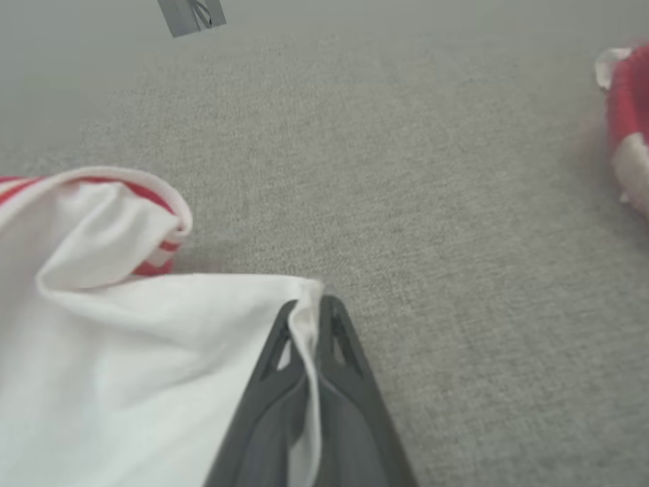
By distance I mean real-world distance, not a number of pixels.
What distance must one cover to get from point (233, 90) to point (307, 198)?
0.092m

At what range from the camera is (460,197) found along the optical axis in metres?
0.134

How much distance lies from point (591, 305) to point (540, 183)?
0.043m

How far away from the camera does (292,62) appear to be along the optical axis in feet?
0.714

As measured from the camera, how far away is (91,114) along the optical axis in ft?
0.704

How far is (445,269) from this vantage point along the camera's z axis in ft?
0.385

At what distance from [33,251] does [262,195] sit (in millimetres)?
73

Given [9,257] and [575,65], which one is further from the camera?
[575,65]

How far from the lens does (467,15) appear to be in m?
0.226

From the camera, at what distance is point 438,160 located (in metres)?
0.147

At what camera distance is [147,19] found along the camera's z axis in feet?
1.825

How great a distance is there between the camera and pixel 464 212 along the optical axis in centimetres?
13.0

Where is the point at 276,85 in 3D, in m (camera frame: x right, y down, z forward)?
(-0.022, -0.071, 0.203)

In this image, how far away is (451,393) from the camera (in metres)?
0.095

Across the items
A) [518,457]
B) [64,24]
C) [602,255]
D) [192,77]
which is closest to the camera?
[518,457]

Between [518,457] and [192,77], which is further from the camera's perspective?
[192,77]

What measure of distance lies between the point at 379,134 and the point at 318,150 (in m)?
0.023

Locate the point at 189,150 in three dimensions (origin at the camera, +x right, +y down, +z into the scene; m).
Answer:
(-0.054, -0.036, 0.174)

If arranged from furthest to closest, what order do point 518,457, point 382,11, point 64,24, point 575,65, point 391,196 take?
1. point 64,24
2. point 382,11
3. point 575,65
4. point 391,196
5. point 518,457

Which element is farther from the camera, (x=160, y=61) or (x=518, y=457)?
(x=160, y=61)

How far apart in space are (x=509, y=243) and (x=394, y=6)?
183 mm

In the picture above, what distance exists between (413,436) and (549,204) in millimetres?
78

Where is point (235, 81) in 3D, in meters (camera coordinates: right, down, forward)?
(-0.043, -0.077, 0.213)
